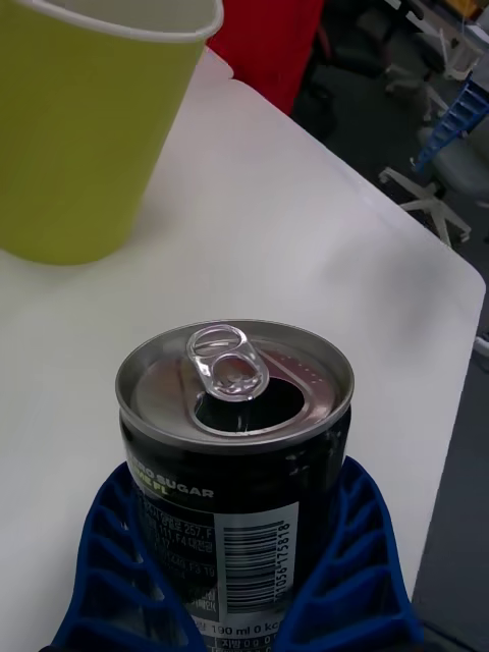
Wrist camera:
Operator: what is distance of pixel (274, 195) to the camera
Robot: ~59.1 centimetres
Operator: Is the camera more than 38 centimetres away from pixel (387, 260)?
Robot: Yes
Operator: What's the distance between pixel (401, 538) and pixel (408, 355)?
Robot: ~22.9 centimetres
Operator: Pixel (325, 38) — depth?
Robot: ~196.7 centimetres
